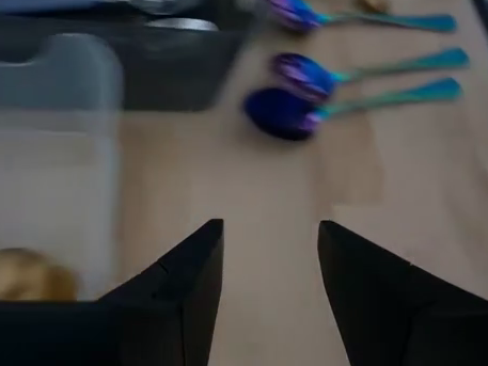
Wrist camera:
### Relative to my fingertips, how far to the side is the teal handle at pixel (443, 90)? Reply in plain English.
Probably 0.154 meters right.

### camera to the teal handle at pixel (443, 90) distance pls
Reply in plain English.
Estimated at 0.286 meters.

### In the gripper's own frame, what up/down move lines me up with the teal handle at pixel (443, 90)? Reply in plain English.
You'd move 0.028 meters up.

